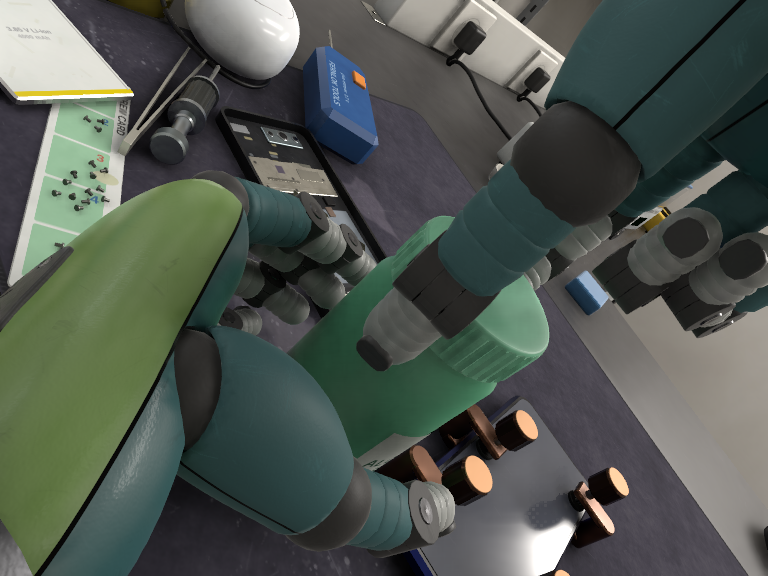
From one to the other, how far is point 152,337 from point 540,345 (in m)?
0.108

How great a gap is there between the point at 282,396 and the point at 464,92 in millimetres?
791

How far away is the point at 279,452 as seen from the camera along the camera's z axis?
0.328 ft

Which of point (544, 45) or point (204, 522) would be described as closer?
point (204, 522)

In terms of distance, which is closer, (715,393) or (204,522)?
(204,522)

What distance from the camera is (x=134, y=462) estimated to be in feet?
0.253

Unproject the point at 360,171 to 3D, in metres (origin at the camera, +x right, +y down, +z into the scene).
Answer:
(-0.018, -0.090, 0.424)

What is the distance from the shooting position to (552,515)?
29.2 centimetres

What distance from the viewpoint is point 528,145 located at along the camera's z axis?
0.312 ft

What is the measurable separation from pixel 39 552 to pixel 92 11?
34.7 cm

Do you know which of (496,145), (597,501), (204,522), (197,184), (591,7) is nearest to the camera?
(197,184)

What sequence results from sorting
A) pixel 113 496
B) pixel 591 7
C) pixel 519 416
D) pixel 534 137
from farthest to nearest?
pixel 591 7 → pixel 519 416 → pixel 534 137 → pixel 113 496

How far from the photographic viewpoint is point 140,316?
0.293ft

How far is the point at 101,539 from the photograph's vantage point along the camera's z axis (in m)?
0.071

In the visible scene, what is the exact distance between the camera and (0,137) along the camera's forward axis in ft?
0.741

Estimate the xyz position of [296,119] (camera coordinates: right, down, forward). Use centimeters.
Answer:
(-6.5, -12.5, 40.6)

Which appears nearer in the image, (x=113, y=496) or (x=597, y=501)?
(x=113, y=496)

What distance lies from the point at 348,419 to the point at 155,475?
91mm

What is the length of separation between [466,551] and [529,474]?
0.080 m

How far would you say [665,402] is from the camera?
56.9 cm

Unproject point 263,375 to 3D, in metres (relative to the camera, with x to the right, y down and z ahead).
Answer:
(-0.022, 0.016, 0.099)

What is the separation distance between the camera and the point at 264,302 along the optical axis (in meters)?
0.216

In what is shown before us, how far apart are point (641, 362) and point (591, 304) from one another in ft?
0.321
